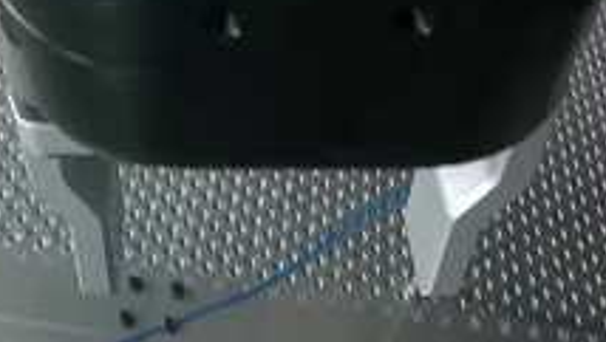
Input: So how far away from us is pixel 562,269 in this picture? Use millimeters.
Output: About 651 millimeters.
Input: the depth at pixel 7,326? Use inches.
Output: Close to 21.4 inches.
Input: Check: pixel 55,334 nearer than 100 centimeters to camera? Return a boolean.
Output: True
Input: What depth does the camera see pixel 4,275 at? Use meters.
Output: Roughly 0.571 meters.
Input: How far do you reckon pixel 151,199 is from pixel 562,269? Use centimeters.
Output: Around 30.6 centimeters, point to point.
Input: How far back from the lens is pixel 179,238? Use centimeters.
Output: Around 61.8 centimeters.
